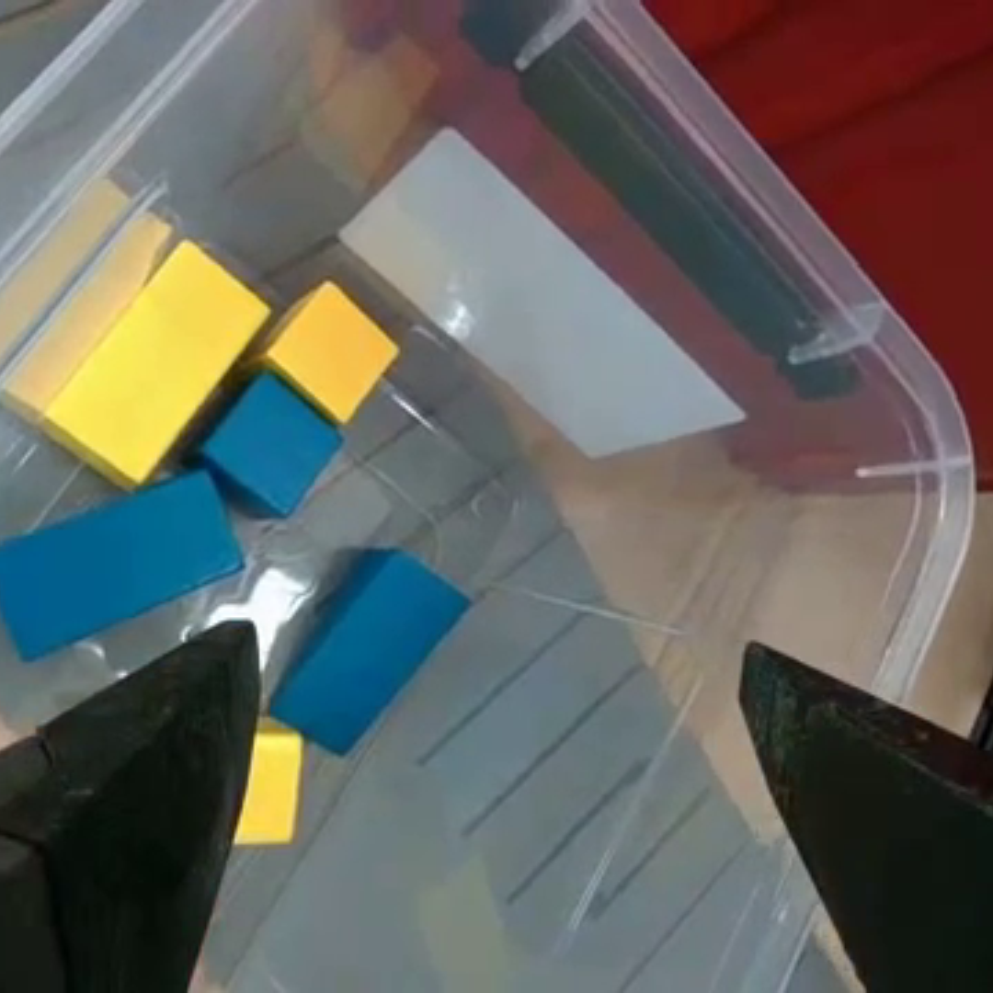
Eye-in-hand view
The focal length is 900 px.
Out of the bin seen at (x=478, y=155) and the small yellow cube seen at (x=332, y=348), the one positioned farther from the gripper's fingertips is the small yellow cube.
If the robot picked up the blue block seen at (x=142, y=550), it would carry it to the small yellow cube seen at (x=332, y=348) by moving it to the right in the frame.
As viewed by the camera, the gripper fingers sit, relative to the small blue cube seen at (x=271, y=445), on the right.
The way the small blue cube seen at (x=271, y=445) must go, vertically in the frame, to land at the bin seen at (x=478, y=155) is up.
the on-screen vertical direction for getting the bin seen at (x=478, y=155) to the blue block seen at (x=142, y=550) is down
